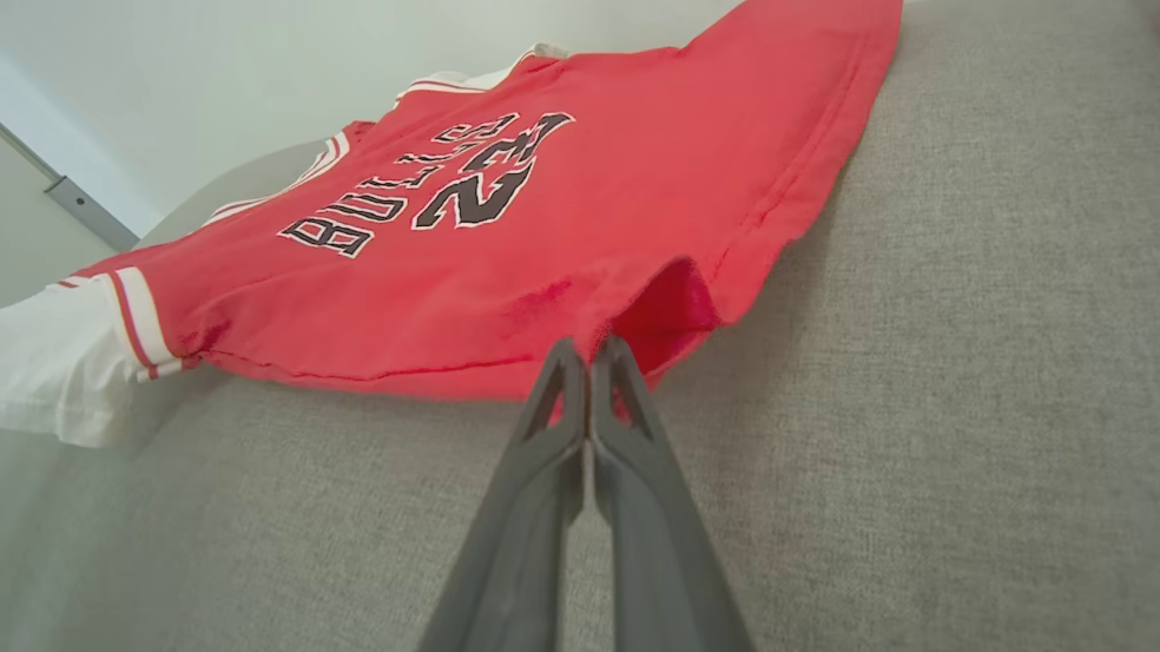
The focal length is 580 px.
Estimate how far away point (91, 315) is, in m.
0.28
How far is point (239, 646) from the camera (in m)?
0.19
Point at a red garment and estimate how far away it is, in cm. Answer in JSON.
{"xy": [578, 202], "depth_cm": 26.2}
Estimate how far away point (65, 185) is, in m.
1.00
